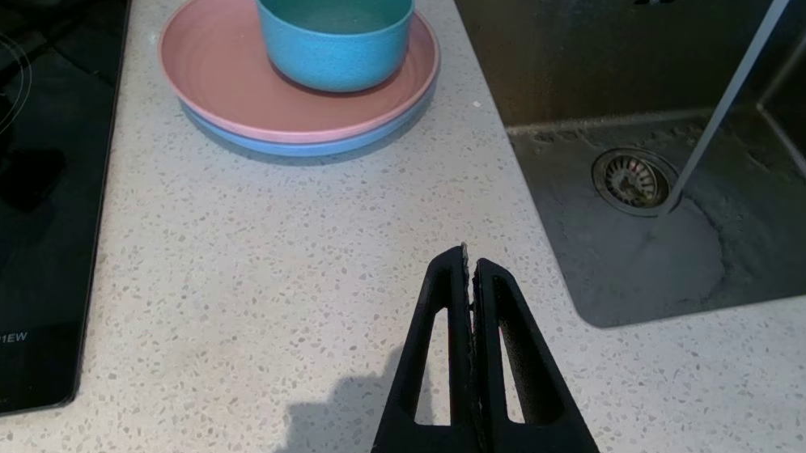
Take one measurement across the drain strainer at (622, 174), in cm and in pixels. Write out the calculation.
True size ≈ 9.6 cm
Edges: (596, 161), (667, 197)
Size in the image = √((667 − 596)² + (197 − 161)²) = 80 px
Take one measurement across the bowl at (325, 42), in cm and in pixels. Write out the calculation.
True size ≈ 9.3 cm
Edges: (265, 42), (406, 42)
Size in the image = 406 − 265 = 141 px
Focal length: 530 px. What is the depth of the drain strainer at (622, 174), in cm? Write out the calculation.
Distance = focal length × true size / size in the image = 530 × 9.6 / 80 = 63.6 cm
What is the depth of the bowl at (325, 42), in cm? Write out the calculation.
Distance = focal length × true size / size in the image = 530 × 9.3 / 141 = 35.0 cm
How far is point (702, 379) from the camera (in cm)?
27.6
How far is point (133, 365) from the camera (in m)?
0.26
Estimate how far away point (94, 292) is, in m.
0.28
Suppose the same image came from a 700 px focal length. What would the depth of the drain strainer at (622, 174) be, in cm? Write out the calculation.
Distance = focal length × true size / size in the image = 700 × 9.6 / 80 = 84.0 cm
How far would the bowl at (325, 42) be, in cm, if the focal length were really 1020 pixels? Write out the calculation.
Distance = focal length × true size / size in the image = 1020 × 9.3 / 141 = 67.3 cm
